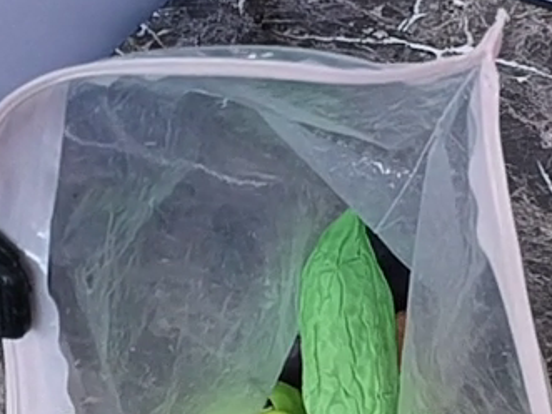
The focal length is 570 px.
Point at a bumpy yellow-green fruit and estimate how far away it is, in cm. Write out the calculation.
Location: (349, 343)
Endpoints: (300, 349), (395, 345)
Span in the image = sqrt((395 - 300)^2 + (349 - 345)^2) = 95 px
Physical span ≈ 4.2 cm
Depth = focal length * physical span / span in the image = 570 * 4.2 / 95 = 25.2 cm
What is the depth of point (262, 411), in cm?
25.3
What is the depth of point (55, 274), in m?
0.095
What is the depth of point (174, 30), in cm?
61.9
